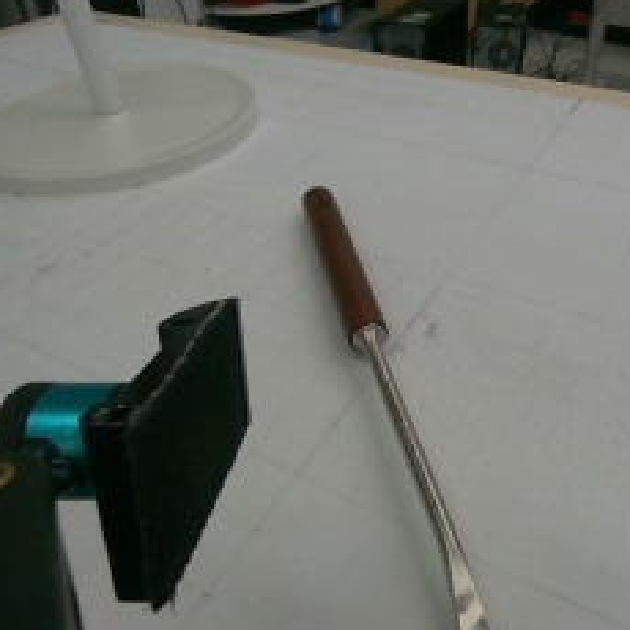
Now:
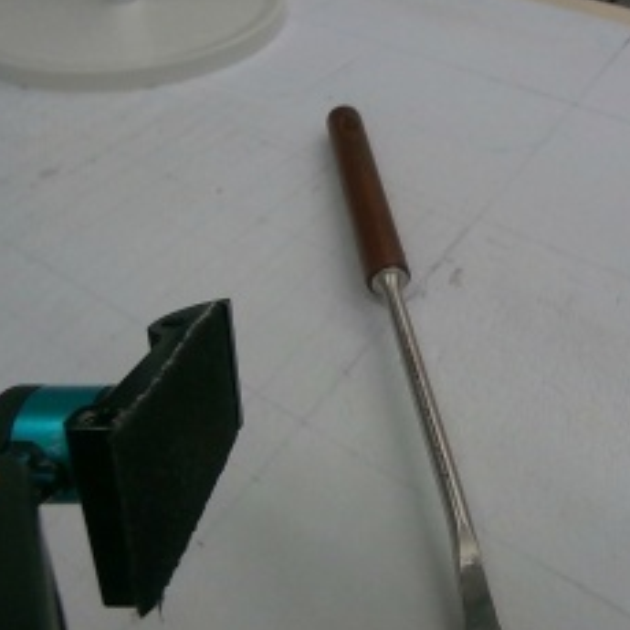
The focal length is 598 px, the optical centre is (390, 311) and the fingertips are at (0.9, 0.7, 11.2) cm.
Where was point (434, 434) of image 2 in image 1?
[420, 470]
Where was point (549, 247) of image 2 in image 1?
[515, 296]
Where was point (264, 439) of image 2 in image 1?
[262, 492]
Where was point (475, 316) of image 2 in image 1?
[452, 363]
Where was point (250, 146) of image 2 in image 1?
[233, 230]
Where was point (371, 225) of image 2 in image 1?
[348, 289]
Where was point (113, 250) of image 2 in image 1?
[110, 333]
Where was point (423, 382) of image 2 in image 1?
[406, 423]
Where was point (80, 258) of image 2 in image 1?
[79, 343]
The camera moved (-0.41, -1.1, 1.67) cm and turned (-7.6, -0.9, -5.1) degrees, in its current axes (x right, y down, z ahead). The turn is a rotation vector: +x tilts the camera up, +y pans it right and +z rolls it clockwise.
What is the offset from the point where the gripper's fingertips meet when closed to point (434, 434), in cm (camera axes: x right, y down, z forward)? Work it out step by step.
Match in image 1: (420, 470)
Lens distortion: small
Without the rotation = (420, 470) rotated by (7.6, 0.9, 5.1) degrees = (418, 390)
Disparity in y = 390 - 434 = -44 px
Pixels from centre = 390 - 311 = 79 px
Depth = (focal length * move down - pixels from centre * move ahead) / disparity = (598 * (-1.1) - 79 * 1.67) / (-44) = (-657.8 - 131.93) / (-44) = -789.73 / (-44) = 17.9 cm
Right of the camera = (x - centre x) * depth / focal length = (434 - 390) * 17.9 / 598 = 1.3 cm
Down from the camera = (y - centre y) * depth / focal length = (434 - 311) * 17.9 / 598 = 3.7 cm
From the fingertips = (right, down, depth) - fingertips = (1.3, 3.7, 17.9) - (0.9, 0.7, 11.2) = (0.4, 3.0, 6.7) cm
Between the fingers? no
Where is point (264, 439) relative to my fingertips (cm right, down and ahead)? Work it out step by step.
Match in image 1: (262, 492)
Lens distortion: small
Without the rotation = (262, 492) rotated by (7.6, 0.9, 5.1) degrees = (264, 397)
Disparity in y = 397 - 439 = -42 px
Pixels from centre = 397 - 311 = 86 px
Depth = (focal length * move down - pixels from centre * move ahead) / disparity = (598 * (-1.1) - 86 * 1.67) / (-42) = (-657.8 - 143.62) / (-42) = -801.42 / (-42) = 19.1 cm
Right of the camera = (x - centre x) * depth / focal length = (264 - 390) * 19.1 / 598 = -4.0 cm
Down from the camera = (y - centre y) * depth / focal length = (439 - 311) * 19.1 / 598 = 4.1 cm
From the fingertips = (right, down, depth) - fingertips = (-4.0, 4.1, 19.1) - (0.9, 0.7, 11.2) = (-4.9, 3.4, 7.9) cm
Between the fingers? no
